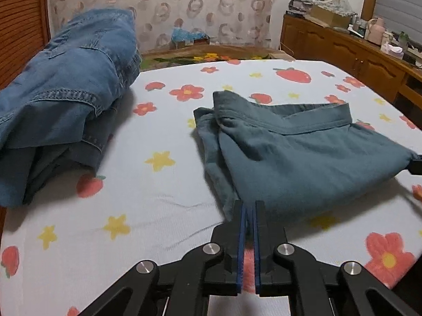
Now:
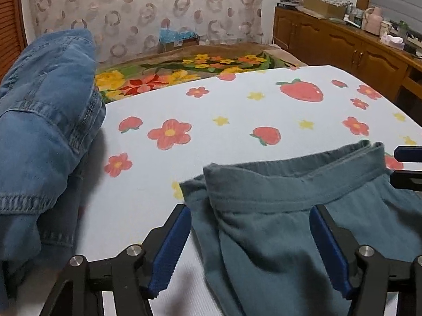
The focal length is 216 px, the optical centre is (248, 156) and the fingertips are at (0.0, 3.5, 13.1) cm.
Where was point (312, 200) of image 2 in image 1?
[288, 130]
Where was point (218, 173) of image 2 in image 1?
[222, 93]
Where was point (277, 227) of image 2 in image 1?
[260, 134]
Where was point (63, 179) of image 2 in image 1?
[111, 97]
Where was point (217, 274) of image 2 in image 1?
[215, 164]
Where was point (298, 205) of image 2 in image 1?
[277, 129]
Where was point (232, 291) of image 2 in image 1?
[225, 169]
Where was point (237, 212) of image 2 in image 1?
[233, 118]
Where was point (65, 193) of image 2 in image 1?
[104, 115]
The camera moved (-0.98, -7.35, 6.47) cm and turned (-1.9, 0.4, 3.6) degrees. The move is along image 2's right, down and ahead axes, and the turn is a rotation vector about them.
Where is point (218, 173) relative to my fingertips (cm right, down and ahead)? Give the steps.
Match in image 1: (222, 93)
Lens distortion: small
Without the rotation = (222, 93) rotated by (1.9, -0.4, -3.6) degrees = (216, 87)
Disparity in y = 87 - 173 = -86 px
Pixels from centre = 87 - 156 = -69 px
Depth = (focal length * move down - pixels from centre * move ahead) / disparity = (216 * (-7.35) - (-69) * 6.47) / (-86) = (-1587.6 - (-446.43)) / (-86) = -1141.17 / (-86) = 13.3 cm
Right of the camera = (x - centre x) * depth / focal length = (218 - 248) * 13.3 / 216 = -1.8 cm
Down from the camera = (y - centre y) * depth / focal length = (173 - 156) * 13.3 / 216 = 1.0 cm
From the fingertips = (right, down, depth) - fingertips = (-1.8, 1.0, 13.3) - (0.0, 3.5, 13.1) = (-1.8, -2.5, 0.2) cm
Would the fingertips close on that exact spot? no
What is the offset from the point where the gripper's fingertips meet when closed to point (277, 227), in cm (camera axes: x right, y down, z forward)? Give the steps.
Match in image 1: (260, 134)
Lens distortion: small
Without the rotation = (260, 134) rotated by (1.9, -0.4, -3.6) degrees = (257, 126)
Disparity in y = 126 - 227 = -101 px
Pixels from centre = 126 - 156 = -30 px
Depth = (focal length * move down - pixels from centre * move ahead) / disparity = (216 * (-7.35) - (-30) * 6.47) / (-101) = (-1587.6 - (-194.1)) / (-101) = -1393.5 / (-101) = 13.8 cm
Right of the camera: about 1.9 cm
Down from the camera: about 4.8 cm
From the fingertips = (right, down, depth) - fingertips = (1.9, 4.8, 13.8) - (0.0, 3.5, 13.1) = (1.9, 1.3, 0.7) cm
Would the fingertips close on that exact spot? maybe
